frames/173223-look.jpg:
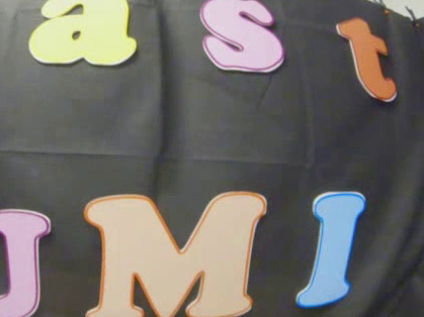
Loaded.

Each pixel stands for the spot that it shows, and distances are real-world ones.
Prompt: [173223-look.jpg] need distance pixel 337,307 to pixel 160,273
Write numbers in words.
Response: fifty-two centimetres

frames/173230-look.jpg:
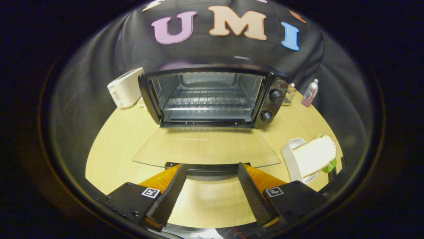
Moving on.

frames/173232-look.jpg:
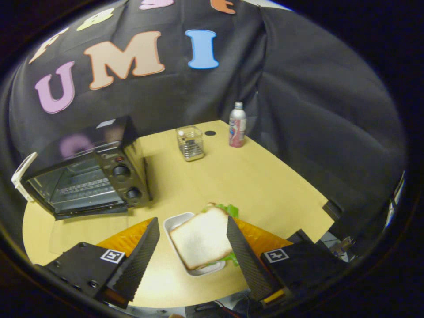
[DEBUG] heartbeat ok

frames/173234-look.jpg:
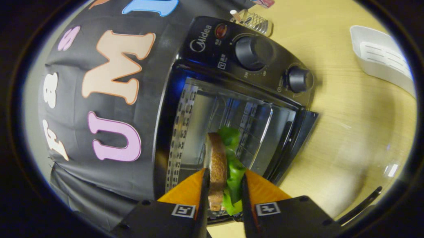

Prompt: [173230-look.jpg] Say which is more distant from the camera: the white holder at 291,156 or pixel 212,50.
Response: pixel 212,50

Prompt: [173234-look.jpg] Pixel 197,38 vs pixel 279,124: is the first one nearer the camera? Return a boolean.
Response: true

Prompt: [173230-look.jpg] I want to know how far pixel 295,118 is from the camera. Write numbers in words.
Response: thirty-eight centimetres

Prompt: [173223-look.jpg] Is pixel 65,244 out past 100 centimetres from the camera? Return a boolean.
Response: false

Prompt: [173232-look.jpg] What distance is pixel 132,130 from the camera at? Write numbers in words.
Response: thirty-five centimetres

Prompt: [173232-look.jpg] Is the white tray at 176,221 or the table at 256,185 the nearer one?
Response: the white tray

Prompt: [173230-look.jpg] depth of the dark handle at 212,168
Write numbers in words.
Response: twenty centimetres

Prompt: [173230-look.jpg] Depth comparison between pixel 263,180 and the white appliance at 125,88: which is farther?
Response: the white appliance at 125,88

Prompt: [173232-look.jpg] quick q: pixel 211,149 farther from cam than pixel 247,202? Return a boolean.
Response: true

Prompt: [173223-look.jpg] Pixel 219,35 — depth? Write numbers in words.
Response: seventy-five centimetres

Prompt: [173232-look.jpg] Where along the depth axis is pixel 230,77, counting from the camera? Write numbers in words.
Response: seventy-one centimetres

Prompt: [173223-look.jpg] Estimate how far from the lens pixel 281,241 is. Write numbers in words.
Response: seventy-two centimetres

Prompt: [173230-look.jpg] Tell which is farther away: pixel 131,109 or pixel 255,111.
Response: pixel 131,109

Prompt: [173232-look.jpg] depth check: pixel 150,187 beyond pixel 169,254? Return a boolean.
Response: true

